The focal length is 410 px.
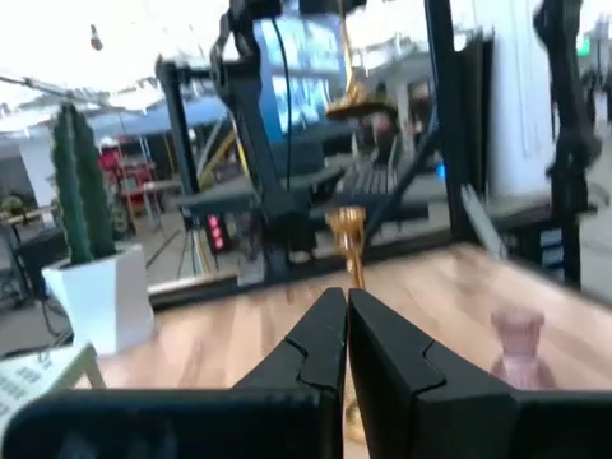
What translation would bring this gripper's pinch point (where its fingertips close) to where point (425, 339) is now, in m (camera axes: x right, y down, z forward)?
(0.011, 0.000, -0.035)

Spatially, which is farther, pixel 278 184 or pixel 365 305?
pixel 278 184

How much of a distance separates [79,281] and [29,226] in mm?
3607

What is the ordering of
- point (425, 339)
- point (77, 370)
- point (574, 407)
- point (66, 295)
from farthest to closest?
point (66, 295)
point (77, 370)
point (425, 339)
point (574, 407)

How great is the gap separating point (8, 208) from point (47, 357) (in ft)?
12.918

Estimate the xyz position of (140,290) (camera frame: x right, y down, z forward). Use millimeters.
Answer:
(-257, 94, 642)

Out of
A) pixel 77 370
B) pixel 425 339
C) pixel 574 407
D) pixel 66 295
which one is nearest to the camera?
pixel 574 407

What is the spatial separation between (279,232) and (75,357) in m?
0.484

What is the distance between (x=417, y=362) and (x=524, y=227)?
34.73 inches

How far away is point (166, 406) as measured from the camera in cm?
3.5

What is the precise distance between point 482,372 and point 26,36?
409.5 centimetres

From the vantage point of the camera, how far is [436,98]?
0.739 metres

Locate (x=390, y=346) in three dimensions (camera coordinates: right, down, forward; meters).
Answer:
(0.015, 0.021, 0.072)

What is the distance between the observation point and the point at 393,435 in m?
0.069

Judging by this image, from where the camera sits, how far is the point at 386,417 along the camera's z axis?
0.237ft

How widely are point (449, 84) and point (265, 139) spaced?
0.344m

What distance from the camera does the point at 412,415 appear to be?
0.197 feet

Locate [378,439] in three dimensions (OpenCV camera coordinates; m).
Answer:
(0.014, 0.040, 0.078)

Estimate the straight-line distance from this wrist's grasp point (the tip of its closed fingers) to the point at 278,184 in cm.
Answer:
62.2

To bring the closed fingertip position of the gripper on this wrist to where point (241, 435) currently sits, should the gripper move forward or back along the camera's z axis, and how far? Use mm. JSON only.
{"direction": "back", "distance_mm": 73}

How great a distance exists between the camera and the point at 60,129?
0.565 m

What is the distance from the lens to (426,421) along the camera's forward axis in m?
0.055

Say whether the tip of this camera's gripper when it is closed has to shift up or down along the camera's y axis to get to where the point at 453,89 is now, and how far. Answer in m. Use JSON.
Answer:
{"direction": "up", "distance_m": 0.271}

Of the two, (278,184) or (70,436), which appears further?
(278,184)

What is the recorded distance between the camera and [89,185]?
2.029 feet

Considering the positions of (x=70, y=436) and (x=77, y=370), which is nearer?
(x=70, y=436)

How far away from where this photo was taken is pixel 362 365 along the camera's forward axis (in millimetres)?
88
